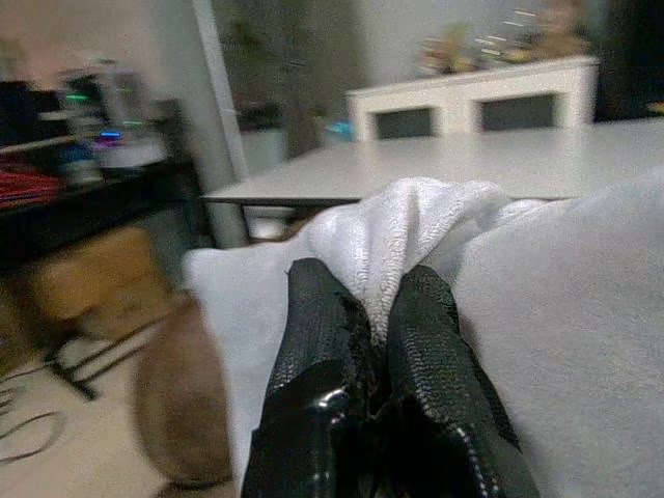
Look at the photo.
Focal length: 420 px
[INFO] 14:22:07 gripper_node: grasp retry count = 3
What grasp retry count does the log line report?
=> The log line reports a grasp retry count of 3.
How far is pixel (614, 239) from me, looking through this camera? Report lengths in cm.
=> 7.4
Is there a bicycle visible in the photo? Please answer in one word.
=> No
depth of the spot at (414, 218)
Report lengths in cm.
=> 9.1
What's the z-distance of pixel (500, 271) from the camera? Report lengths in cm.
=> 8.6
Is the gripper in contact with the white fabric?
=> Yes, it is.
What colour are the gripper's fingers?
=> Black
how far is pixel (465, 326) from pixel (586, 273) in real life
Report lengths in cm.
=> 2.4
